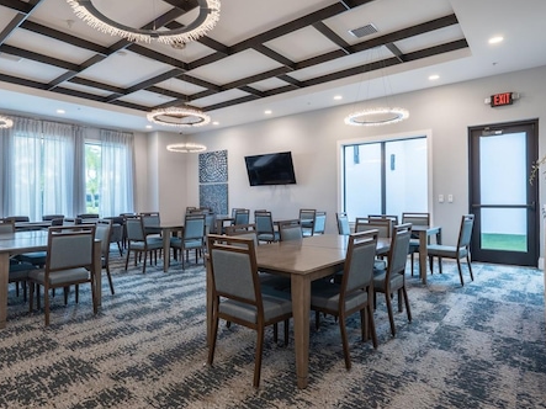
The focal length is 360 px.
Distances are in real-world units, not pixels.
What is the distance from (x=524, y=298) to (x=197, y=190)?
332 inches

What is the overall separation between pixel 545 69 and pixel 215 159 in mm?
7443

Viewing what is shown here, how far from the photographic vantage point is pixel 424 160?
7.04 metres

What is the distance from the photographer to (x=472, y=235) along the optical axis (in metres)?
6.54

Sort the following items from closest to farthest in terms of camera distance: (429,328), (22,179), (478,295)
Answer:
(429,328) < (478,295) < (22,179)

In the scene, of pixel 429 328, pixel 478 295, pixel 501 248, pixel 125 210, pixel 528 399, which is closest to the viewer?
pixel 528 399

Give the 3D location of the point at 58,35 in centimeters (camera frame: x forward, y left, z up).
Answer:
(457, 282, 223)

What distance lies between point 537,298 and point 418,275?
1511 mm

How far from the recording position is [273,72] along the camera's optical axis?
6.24 m

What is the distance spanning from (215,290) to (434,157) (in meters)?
5.58

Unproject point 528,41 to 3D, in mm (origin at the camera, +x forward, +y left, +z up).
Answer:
(4870, -3323, 2138)

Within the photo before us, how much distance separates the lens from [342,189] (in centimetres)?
797

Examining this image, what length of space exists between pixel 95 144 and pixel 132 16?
19.0 feet

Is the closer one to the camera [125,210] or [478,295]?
[478,295]

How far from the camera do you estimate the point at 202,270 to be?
5862 mm

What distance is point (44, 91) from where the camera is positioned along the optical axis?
663cm

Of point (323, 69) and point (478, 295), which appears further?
point (323, 69)

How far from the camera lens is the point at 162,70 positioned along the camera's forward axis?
6.15m

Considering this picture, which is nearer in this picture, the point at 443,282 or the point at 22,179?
the point at 443,282

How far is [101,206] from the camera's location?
30.3ft

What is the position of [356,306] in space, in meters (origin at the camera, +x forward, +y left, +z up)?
(2.71, -0.61, -0.75)

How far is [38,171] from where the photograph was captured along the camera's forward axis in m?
7.95

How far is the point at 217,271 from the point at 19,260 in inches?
137
